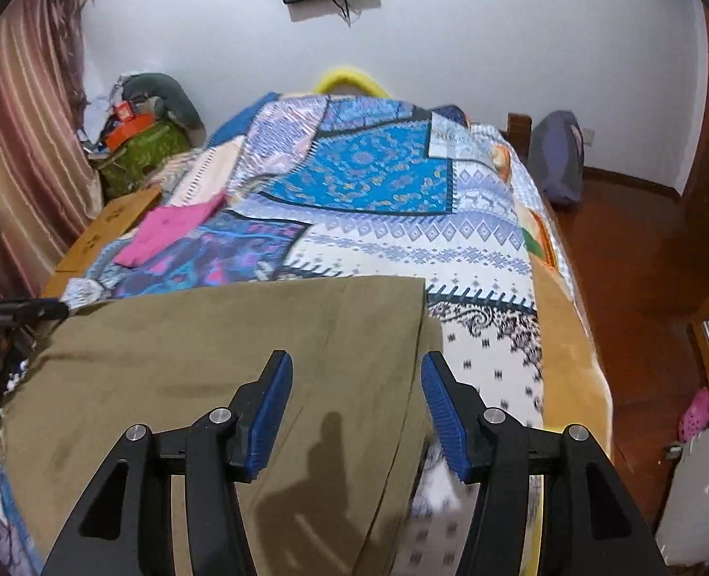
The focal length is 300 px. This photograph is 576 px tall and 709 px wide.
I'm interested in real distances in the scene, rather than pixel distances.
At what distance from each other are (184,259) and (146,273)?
54mm

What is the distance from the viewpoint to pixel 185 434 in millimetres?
68

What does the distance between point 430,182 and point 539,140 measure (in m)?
1.134

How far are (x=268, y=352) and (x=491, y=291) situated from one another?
0.177 metres

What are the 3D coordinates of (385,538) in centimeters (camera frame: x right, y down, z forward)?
(1.6, 13.1, 11.5)

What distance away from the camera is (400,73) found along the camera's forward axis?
107.5 centimetres

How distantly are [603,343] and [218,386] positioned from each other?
0.994m

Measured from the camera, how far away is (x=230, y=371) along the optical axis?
179 millimetres

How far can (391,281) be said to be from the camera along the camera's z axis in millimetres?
223

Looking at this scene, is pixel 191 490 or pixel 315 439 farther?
pixel 315 439

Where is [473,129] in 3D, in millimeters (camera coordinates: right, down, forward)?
(303, -403, 639)

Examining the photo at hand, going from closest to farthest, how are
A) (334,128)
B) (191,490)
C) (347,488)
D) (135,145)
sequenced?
(191,490), (347,488), (334,128), (135,145)

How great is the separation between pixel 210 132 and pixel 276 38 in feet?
2.292

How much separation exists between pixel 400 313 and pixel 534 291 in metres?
0.131

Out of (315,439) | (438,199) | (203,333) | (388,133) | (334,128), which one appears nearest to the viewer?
(315,439)

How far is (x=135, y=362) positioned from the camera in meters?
0.181

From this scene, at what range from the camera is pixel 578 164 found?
95.2 cm

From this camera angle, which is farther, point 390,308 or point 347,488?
point 390,308

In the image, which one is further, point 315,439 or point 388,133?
point 388,133

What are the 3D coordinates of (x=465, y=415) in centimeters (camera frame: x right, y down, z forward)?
(3.2, 3.6, 7.6)

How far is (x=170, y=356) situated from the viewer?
0.187 m

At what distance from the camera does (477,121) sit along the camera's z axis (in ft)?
3.864

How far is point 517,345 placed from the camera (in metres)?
0.197
